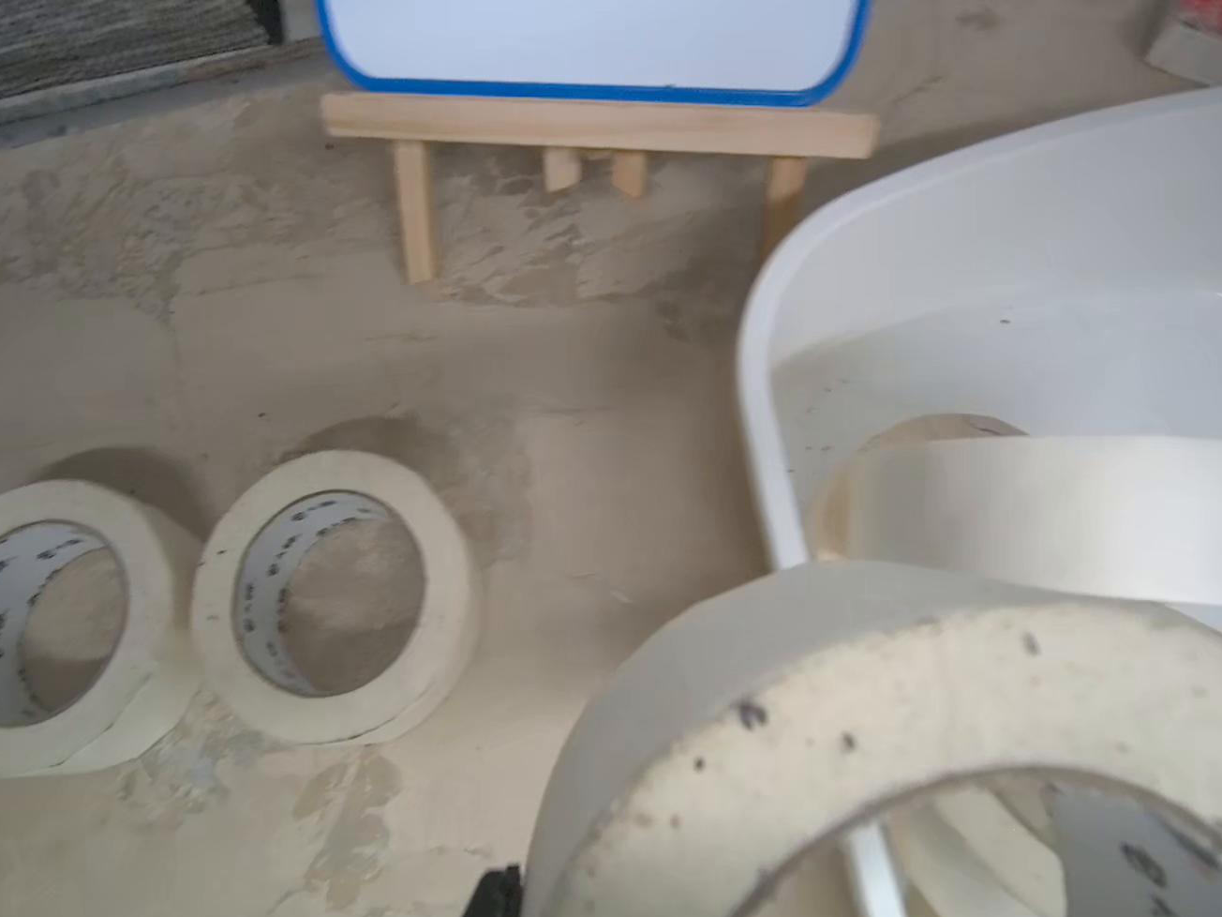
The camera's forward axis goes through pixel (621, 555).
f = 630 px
Please provide the camera-relative position of the tape roll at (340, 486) as an (x, y, z) triple in cm, using the convention x forward, y left, z up.

(26.8, 11.0, 2.4)

